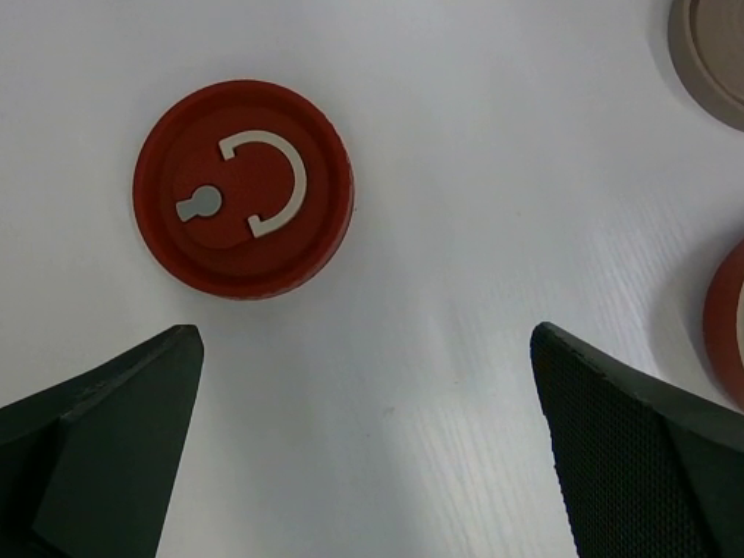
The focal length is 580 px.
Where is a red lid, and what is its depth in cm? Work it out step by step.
Position in the image: (242, 175)
Endpoints: (134, 190), (352, 190)
Size in the image = 352 - 134 = 218 px
Actual size ≈ 11.3 cm
Depth = focal length × actual size / size in the image = 580 × 11.3 / 218 = 30.1 cm
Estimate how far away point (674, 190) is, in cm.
29.7
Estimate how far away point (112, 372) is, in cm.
10.8
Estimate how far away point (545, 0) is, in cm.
31.1
